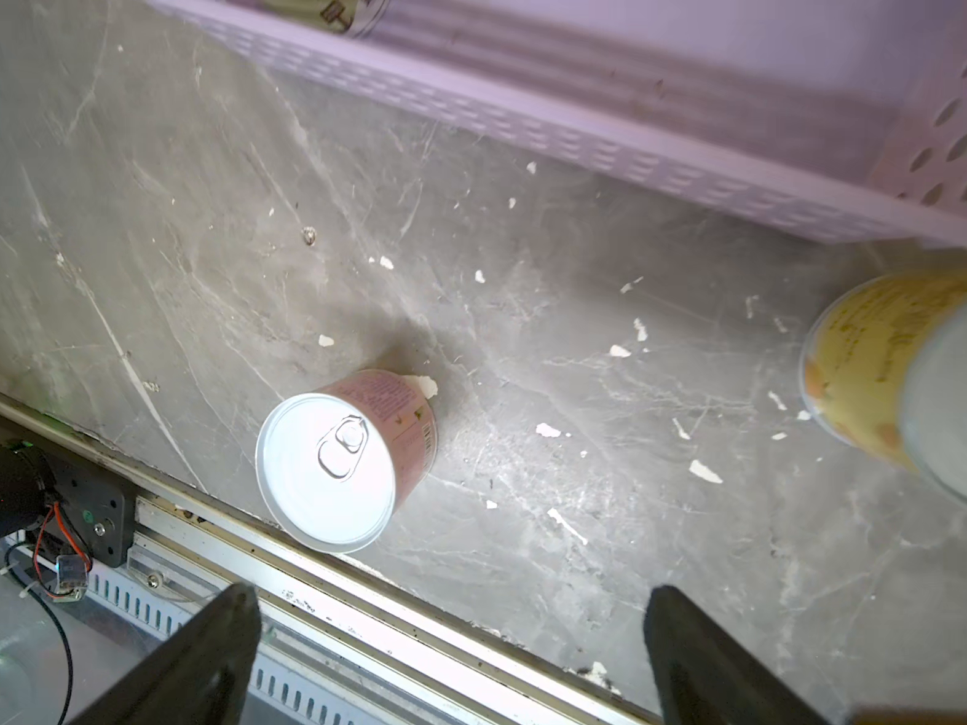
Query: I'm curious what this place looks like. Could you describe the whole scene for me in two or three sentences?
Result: A grey surface scattered with small pale chips or marks holds a pink can with a pull-tab lid and, at the right edge, a yellow can. A light purple plastic basket with perforated sides runs across the top, with part of another can inside it. Along the lower left are a metal rail and some wired hardware, and two dark, blurry gripper fingers reach in from the bottom.
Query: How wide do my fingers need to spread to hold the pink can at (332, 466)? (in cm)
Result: about 7.4 centimeters
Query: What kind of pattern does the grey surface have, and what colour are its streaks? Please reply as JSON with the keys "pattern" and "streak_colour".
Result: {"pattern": "marble-like veins", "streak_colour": "white"}
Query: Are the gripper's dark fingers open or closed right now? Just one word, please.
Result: Open
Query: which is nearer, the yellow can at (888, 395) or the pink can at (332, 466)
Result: the yellow can
